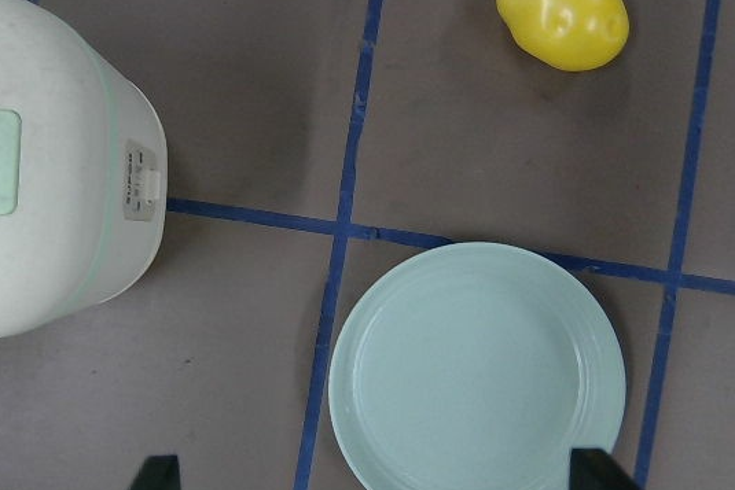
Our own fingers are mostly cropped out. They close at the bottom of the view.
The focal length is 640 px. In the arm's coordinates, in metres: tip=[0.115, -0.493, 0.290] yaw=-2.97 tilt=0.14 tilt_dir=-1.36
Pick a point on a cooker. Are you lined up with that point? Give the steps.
Cooker: pixel (3, 168)
Spot straight below the gripper: (345, 339)
Offset right in the picture ≈ -0.147 m
Offset up in the picture ≈ 0.095 m
Picture right, in the arm's axes = (cos(yaw), sin(yaw)) = (cos(-2.97), sin(-2.97)) = (-0.985, -0.171)
Picture up, in the arm's axes = (-sin(yaw), cos(yaw)) = (0.171, -0.985)
Move = offset right × picture right + offset up × picture up = -0.147 × (-0.985, -0.171) + 0.095 × (0.171, -0.985) = (0.161, -0.068) m
Target = tip + move = (0.115, -0.493) + (0.161, -0.068) = (0.276, -0.561) m
Length of the move = √(0.161² + (-0.068)²) = 0.175 m
Lined up (within 0.02 m)? 0.175 ≥ 0.02, so no
